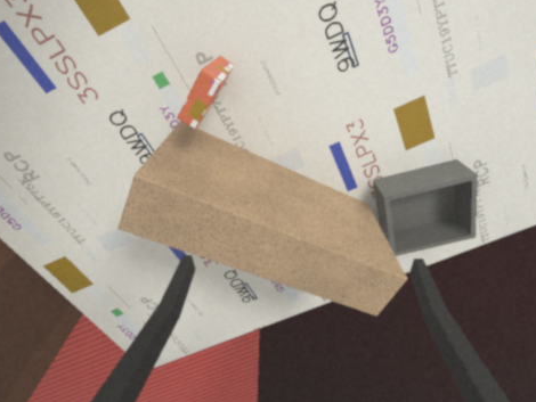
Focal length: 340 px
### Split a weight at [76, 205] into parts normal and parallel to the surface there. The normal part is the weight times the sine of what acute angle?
90 deg.

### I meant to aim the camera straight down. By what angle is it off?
28 deg.

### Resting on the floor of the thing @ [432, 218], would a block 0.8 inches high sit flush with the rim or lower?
Yes.

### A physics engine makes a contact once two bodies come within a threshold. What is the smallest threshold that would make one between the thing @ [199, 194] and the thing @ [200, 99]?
1.2 inches.

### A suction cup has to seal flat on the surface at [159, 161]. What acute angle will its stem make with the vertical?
90 deg.

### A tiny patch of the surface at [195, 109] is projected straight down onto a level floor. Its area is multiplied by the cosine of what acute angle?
0 deg.

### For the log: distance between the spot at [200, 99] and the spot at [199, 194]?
2.2 inches.

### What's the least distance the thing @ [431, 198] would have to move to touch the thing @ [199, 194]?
0.4 inches.

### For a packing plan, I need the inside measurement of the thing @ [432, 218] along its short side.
2.4 inches.

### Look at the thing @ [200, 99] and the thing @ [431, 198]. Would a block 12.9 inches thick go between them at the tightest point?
No.

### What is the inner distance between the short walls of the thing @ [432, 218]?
2.9 inches.

